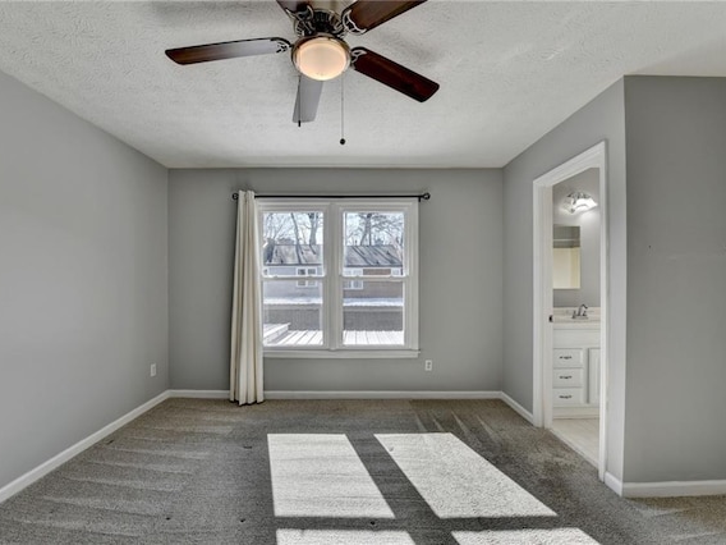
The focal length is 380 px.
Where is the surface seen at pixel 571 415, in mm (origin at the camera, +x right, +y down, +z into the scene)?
(1931, 1322, 3604)

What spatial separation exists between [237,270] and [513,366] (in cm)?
293

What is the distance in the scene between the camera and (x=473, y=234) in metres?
4.10

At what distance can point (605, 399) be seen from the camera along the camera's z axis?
2443 millimetres

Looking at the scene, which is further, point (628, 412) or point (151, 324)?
point (151, 324)

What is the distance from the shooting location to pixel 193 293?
13.1ft

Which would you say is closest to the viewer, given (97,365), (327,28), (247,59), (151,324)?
(327,28)

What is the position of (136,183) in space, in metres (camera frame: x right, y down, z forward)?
(-2.09, -0.82, 3.43)

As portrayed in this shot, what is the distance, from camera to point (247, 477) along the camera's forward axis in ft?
8.01

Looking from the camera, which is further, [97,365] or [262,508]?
[97,365]

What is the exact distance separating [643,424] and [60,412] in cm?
373

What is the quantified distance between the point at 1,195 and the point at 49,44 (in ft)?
2.91

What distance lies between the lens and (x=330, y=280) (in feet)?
13.2

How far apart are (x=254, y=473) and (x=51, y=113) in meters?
2.75

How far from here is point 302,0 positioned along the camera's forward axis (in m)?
1.36

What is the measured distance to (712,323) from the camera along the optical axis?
2.32 meters

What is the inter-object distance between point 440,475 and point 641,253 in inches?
72.2

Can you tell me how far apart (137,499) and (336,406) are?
1910mm

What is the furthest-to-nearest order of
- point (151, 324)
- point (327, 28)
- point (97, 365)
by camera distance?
point (151, 324) > point (97, 365) > point (327, 28)

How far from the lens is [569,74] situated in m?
2.25

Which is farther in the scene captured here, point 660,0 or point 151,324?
point 151,324

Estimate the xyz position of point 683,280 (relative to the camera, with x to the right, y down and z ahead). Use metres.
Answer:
(1.88, 0.05, 2.31)

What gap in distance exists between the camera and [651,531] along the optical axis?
6.61 feet
